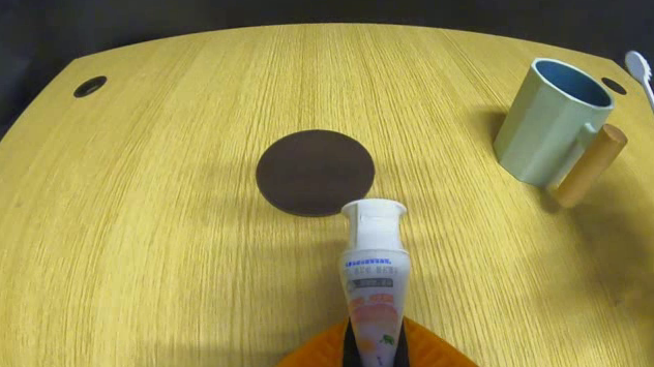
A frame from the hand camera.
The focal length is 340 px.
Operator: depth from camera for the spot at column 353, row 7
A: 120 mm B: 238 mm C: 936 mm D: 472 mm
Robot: D
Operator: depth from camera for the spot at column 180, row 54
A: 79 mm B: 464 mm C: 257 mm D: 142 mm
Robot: B
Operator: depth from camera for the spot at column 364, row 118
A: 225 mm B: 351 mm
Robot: B
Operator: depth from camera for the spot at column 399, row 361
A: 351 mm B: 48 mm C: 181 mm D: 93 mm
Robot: D
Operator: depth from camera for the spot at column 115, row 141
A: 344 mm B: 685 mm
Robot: A
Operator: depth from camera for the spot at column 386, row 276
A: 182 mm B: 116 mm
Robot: B
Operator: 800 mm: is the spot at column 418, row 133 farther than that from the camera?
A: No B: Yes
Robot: A
